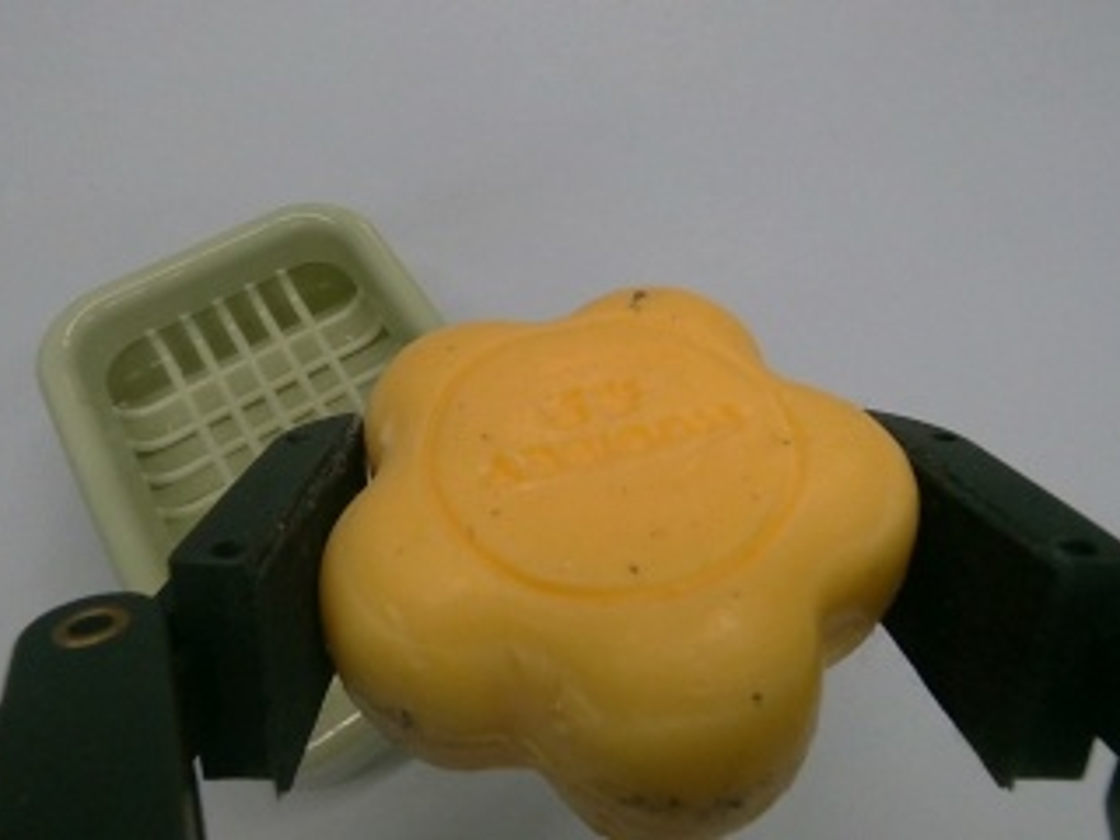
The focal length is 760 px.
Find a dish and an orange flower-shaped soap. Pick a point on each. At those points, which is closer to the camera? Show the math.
Dish: pixel (208, 376), depth ≈ 18.9 cm
Orange flower-shaped soap: pixel (628, 540), depth ≈ 6.8 cm
Depths: 6.8 < 18.9
Closer: orange flower-shaped soap
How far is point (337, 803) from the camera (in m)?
0.161
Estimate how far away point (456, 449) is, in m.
0.075
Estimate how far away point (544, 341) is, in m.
0.081
